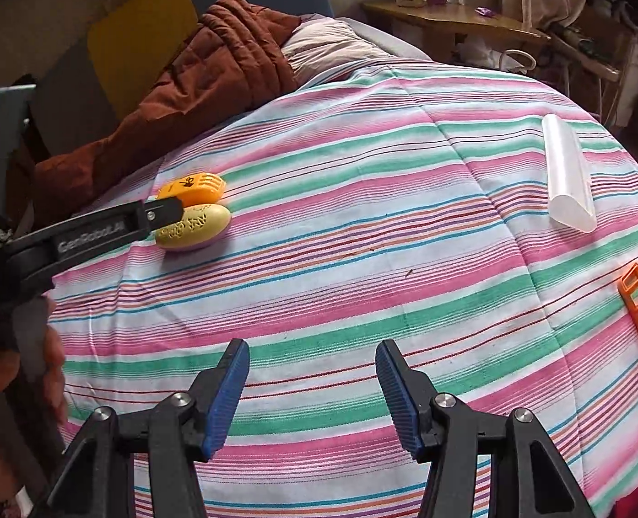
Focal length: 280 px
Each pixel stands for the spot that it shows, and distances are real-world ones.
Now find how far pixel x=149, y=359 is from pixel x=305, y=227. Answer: A straight line from pixel x=305, y=227 to pixel x=149, y=359 would be 16.0 cm long.
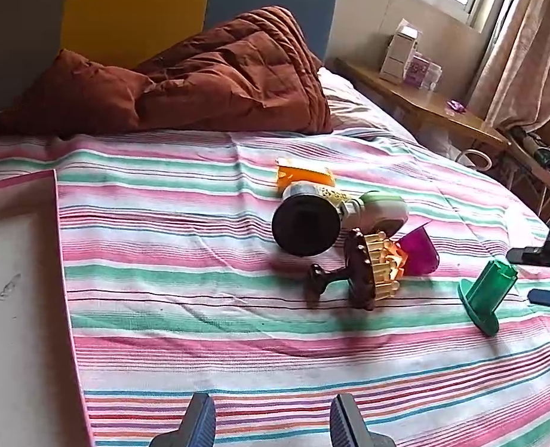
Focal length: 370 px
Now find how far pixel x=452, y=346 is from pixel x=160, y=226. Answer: A straight line from pixel x=160, y=226 to pixel x=452, y=346 would be 27.3 cm long.
